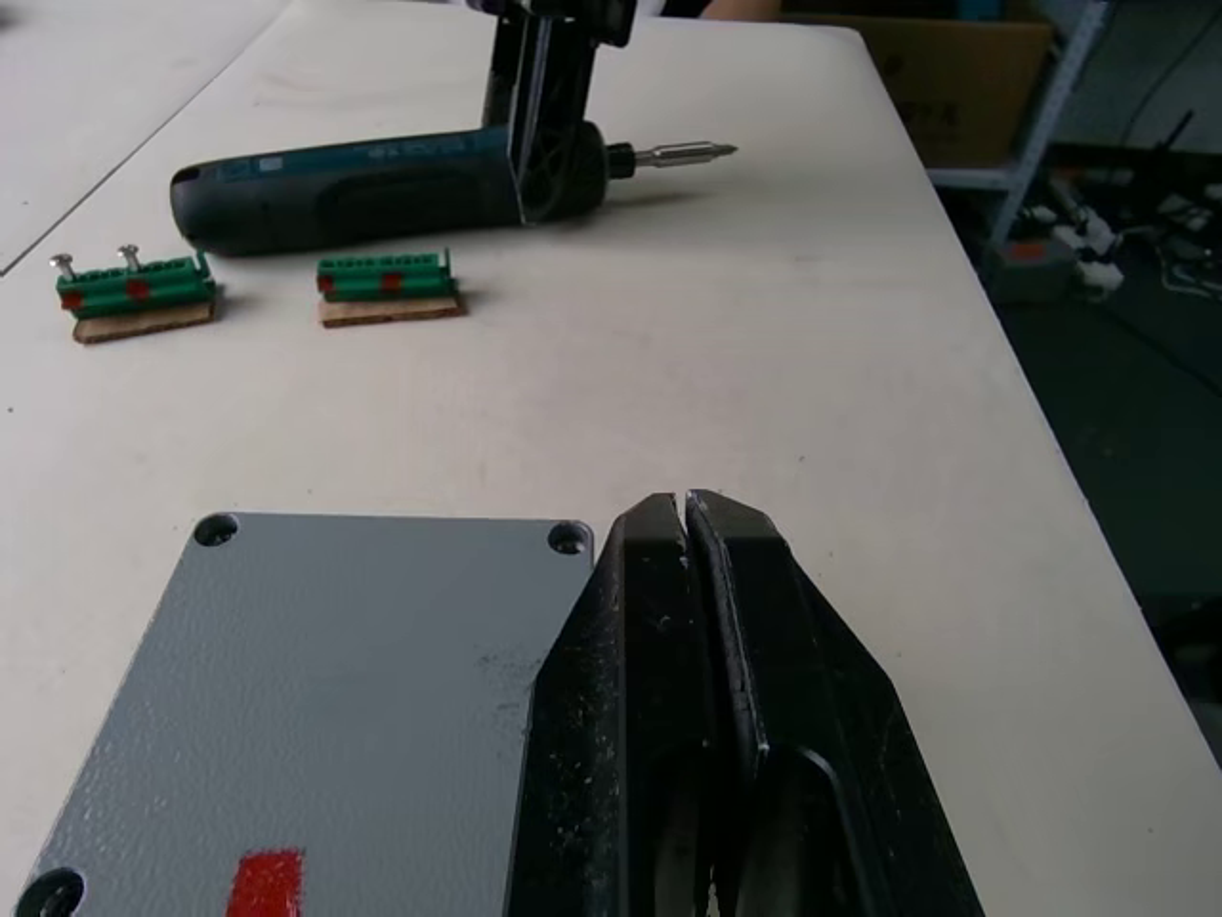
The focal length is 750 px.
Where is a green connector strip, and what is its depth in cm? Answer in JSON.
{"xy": [396, 276], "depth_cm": 26.8}
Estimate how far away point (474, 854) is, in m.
0.102
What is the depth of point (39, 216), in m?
0.313
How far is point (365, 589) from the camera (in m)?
0.132
